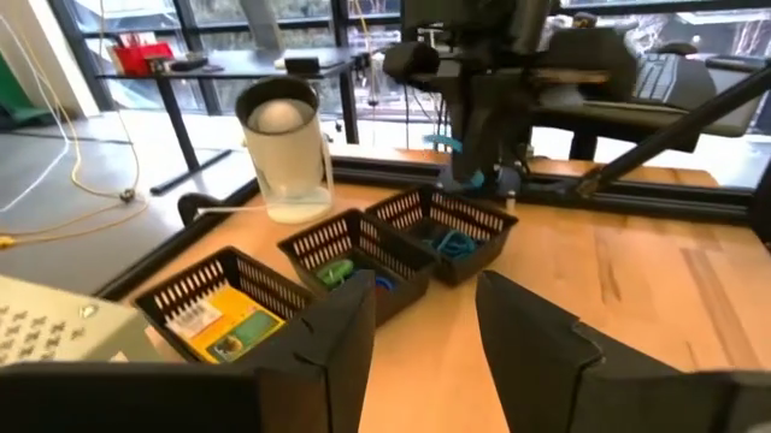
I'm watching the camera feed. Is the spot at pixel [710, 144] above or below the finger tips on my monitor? above
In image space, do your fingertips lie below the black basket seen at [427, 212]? yep
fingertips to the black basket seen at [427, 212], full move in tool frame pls right: 4.2 centimeters, then down: 12.3 centimeters, then forward: 43.0 centimeters
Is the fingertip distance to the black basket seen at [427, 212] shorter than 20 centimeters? nope
